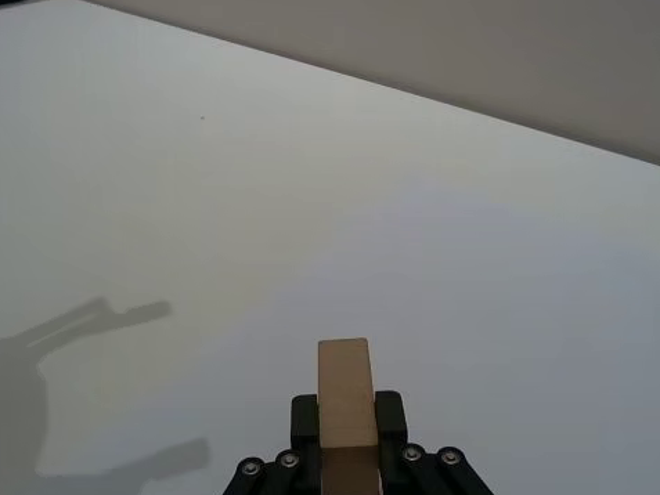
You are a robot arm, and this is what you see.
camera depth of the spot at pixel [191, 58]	53.4 centimeters.
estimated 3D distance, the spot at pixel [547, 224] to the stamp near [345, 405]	20.2 centimeters.
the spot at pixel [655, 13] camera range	33.0 centimeters.
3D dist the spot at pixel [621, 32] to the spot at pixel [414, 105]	15.1 centimeters.
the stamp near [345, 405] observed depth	16.6 centimeters.
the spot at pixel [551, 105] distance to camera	39.8 centimeters.
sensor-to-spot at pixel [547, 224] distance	31.5 centimeters.
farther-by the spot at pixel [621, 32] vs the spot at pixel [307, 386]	12.3 centimeters.
